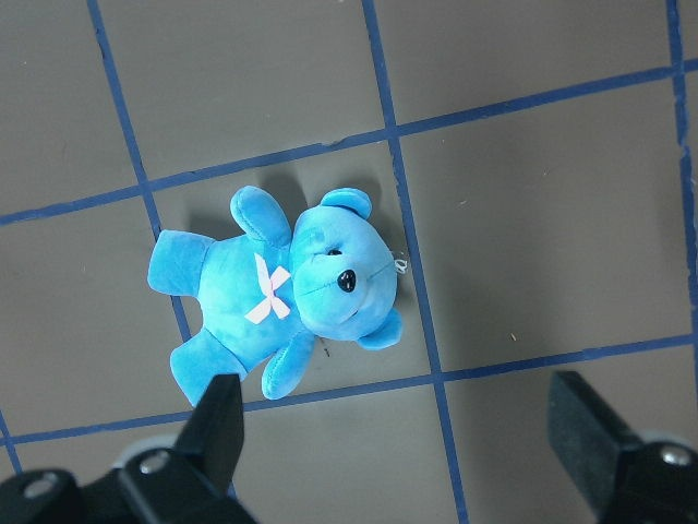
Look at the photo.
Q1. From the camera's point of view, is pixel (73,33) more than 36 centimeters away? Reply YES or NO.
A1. YES.

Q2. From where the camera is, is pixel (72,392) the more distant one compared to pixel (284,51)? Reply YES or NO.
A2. YES.

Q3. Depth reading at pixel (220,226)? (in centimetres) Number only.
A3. 47.4

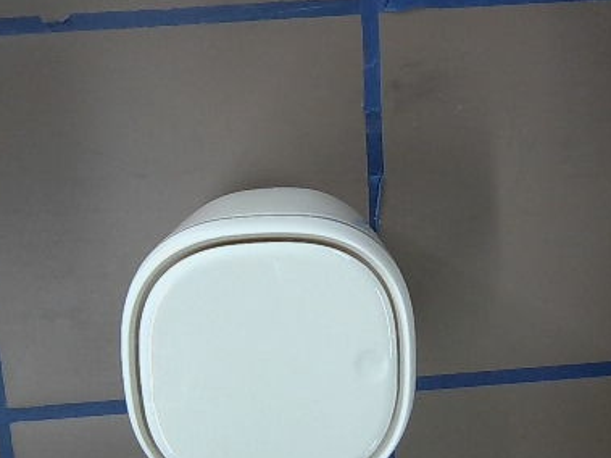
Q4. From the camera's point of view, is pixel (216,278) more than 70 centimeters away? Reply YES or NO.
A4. NO.

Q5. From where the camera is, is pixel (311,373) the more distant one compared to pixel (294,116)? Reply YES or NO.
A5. NO.

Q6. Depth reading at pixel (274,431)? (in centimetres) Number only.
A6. 34.2

